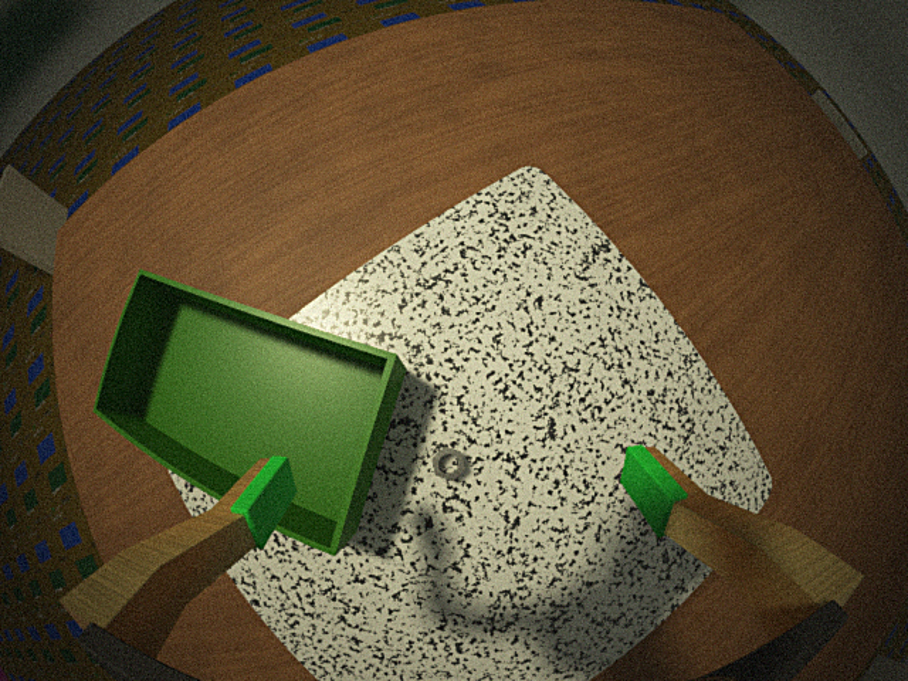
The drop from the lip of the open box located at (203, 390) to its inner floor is 3.9 cm.
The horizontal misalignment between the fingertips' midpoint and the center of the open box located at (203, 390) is 13.1 cm.
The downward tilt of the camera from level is 76°.
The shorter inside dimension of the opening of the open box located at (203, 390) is 9.2 cm.
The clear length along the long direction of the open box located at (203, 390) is 17.8 cm.
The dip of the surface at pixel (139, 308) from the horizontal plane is 90°.
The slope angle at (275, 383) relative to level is 0°.
